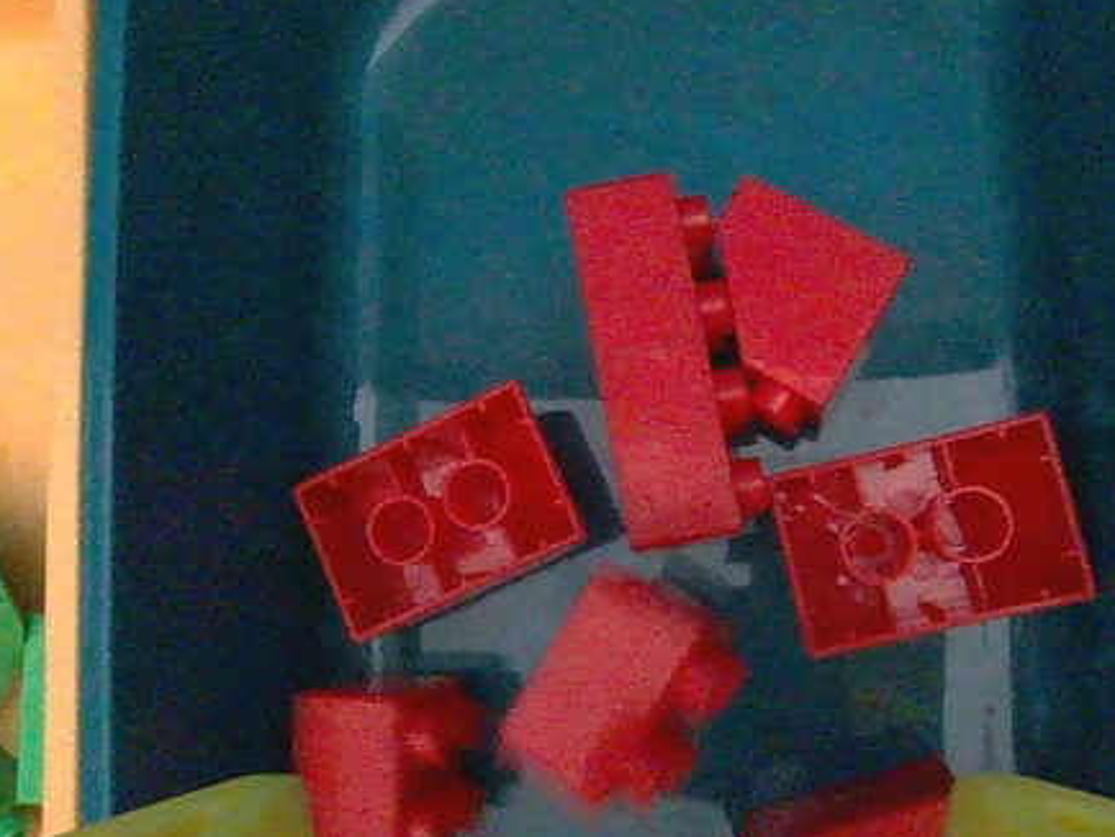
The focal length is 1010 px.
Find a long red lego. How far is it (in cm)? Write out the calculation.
Position in the image: (674, 409)
Endpoints: (633, 178), (701, 539)
Span in the image = √((701 − 633)² + (539 − 178)²) = 367 px
True span ≈ 6.3 cm
Depth = focal length × true span ÷ span in the image = 1010 × 6.3 ÷ 367 = 17.3 cm
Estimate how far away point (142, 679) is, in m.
0.153
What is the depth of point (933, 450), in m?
0.166
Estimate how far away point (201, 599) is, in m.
0.166
